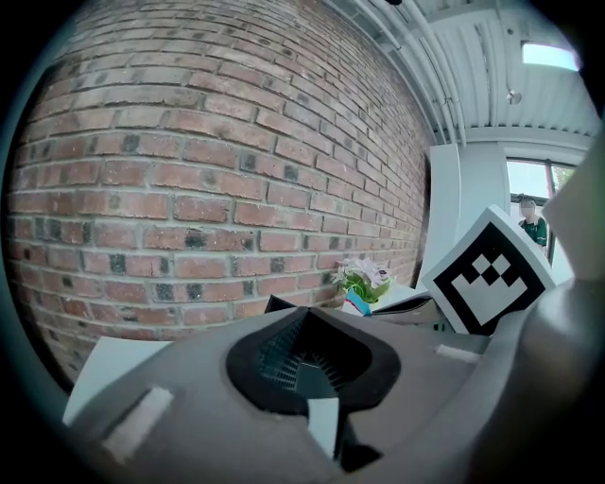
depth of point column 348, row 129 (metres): 0.41
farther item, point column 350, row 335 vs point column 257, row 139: point column 257, row 139
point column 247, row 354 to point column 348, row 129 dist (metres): 0.58
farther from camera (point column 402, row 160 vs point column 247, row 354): point column 402, row 160
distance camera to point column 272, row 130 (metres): 0.28
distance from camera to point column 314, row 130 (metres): 0.34
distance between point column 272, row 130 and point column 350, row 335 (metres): 0.38
